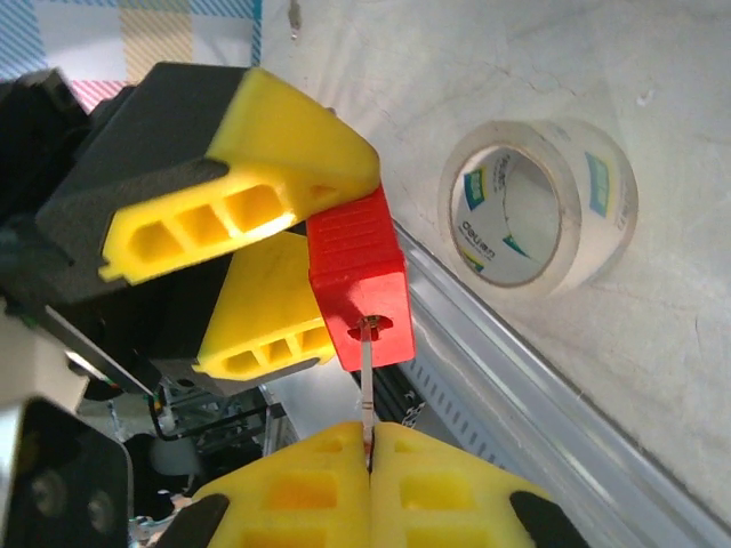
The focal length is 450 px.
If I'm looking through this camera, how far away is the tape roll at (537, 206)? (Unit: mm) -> 279
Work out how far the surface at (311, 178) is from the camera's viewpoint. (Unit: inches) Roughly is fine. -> 4
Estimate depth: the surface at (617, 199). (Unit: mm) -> 223
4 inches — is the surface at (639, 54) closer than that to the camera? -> No
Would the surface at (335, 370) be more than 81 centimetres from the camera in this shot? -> No
